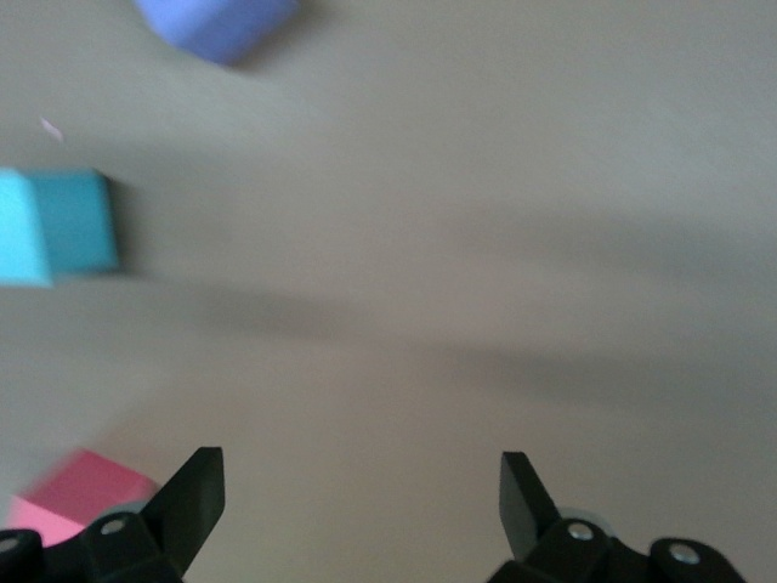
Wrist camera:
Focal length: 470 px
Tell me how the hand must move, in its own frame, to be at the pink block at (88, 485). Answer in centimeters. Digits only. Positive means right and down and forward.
[-21.9, 9.5, 17.8]
